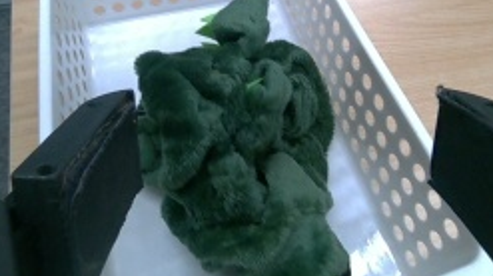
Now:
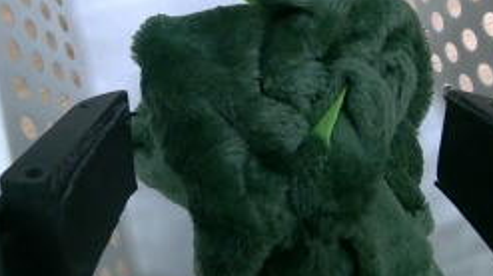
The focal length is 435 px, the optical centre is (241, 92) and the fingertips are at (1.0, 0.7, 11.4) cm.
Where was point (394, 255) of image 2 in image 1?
[294, 190]
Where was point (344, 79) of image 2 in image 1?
[262, 69]
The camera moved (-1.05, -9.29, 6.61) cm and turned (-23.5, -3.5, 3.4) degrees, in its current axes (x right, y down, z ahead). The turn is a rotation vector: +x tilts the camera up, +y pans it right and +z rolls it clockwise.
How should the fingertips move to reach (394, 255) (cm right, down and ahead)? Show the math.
Match in image 1: (294, 190)
Lens distortion: small
Without the rotation = (294, 190) rotated by (23.5, 3.5, -3.4) degrees = (322, 5)
Parallax in y = 5 - 255 = -250 px
Pixels from centre = 5 - 92 = -87 px
Depth = (focal length × move down - pixels from centre × move ahead) / parallax = (435 × (-9.29) - (-87) × 6.61) / (-250) = (-4041.15 - (-575.07)) / (-250) = -3466.08 / (-250) = 13.9 cm
Right of the camera = (x - centre x) × depth / focal length = (394 - 241) × 13.9 / 435 = 4.9 cm
Down from the camera = (y - centre y) × depth / focal length = (255 - 92) × 13.9 / 435 = 5.2 cm
Offset = (right, down, depth) - fingertips = (4.9, 5.2, 13.9) - (1.0, 0.7, 11.4) = (3.9, 4.5, 2.5) cm
Between the fingers? no
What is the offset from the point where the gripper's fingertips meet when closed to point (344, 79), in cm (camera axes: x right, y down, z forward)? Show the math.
Match in image 1: (262, 69)
Lens distortion: small
Without the rotation = (262, 69) rotated by (23.5, 3.5, -3.4) degrees = (286, -128)
Parallax in y = -128 - 79 = -207 px
Pixels from centre = -128 - 92 = -220 px
Depth = (focal length × move down - pixels from centre × move ahead) / parallax = (435 × (-9.29) - (-220) × 6.61) / (-207) = (-4041.15 - (-1454.2)) / (-207) = -2586.95 / (-207) = 12.5 cm
Right of the camera = (x - centre x) × depth / focal length = (344 - 241) × 12.5 / 435 = 3.0 cm
Down from the camera = (y - centre y) × depth / focal length = (79 - 92) × 12.5 / 435 = -0.4 cm
Offset = (right, down, depth) - fingertips = (3.0, -0.4, 12.5) - (1.0, 0.7, 11.4) = (2.0, -1.1, 1.1) cm
Between the fingers? maybe
